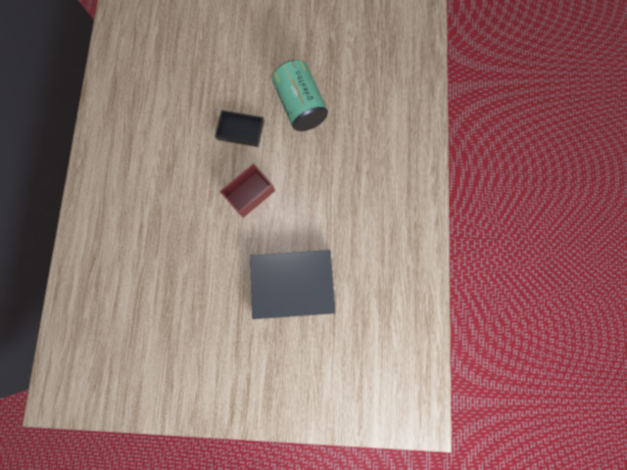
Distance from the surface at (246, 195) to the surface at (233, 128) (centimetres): 13.9
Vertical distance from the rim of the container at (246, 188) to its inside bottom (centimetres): 3.6
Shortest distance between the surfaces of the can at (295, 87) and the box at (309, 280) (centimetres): 23.4
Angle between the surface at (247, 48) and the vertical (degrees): 90
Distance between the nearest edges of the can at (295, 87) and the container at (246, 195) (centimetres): 10.1
